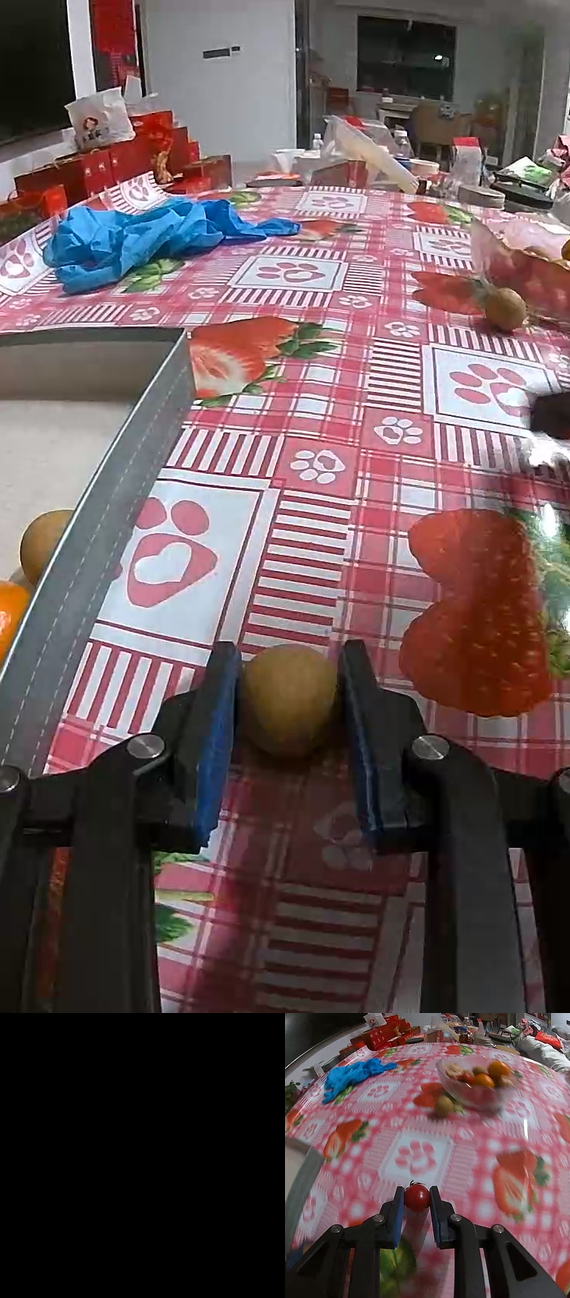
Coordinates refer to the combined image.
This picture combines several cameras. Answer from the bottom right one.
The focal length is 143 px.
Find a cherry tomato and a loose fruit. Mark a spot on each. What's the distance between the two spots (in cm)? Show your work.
Cherry tomato: at (417, 1198), depth: about 11.0 cm
Loose fruit: at (443, 1106), depth: about 16.8 cm
Offset across the image: about 10.2 cm
Depth offset = 16.8 - 11.0 = 5.8 cm
Total distance = sqrt(offset across the image^2 + depth offset^2) = sqrt(10.2^2 + 5.8^2) = 11.7 cm
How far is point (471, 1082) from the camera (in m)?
0.174
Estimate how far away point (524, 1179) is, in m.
0.120
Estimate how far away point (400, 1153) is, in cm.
16.8
